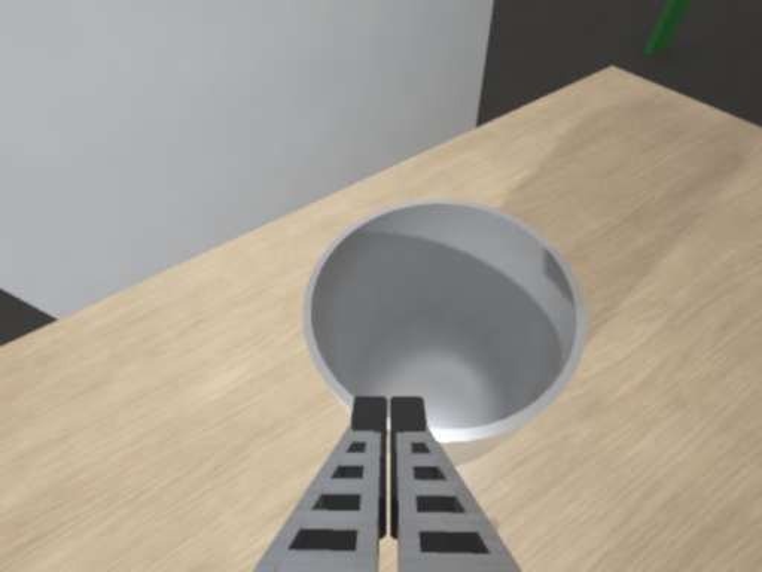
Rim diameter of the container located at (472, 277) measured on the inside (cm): 11.7
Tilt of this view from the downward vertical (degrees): 34
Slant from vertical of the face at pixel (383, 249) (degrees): 0
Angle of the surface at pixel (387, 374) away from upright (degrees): 90
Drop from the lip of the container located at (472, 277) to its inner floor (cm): 12.2
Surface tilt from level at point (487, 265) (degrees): 89
